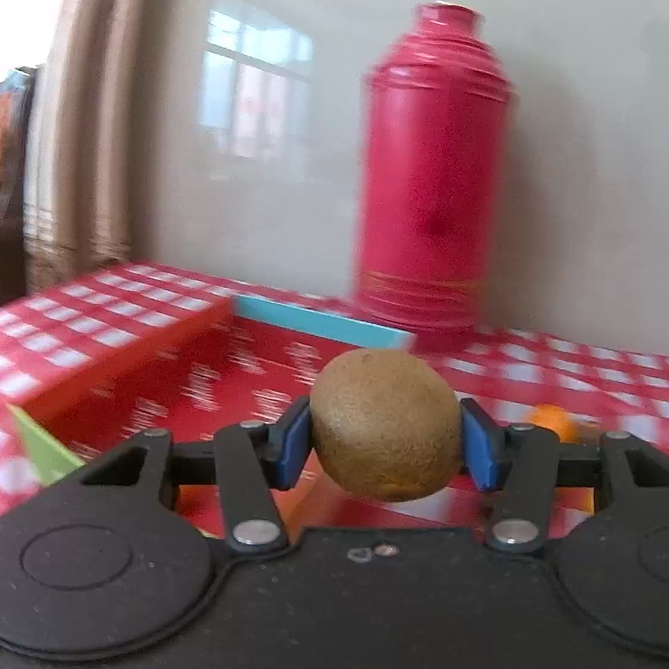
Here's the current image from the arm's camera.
the kiwi aperture needed:
41 millimetres.
the kiwi depth (from camera):
112 millimetres.
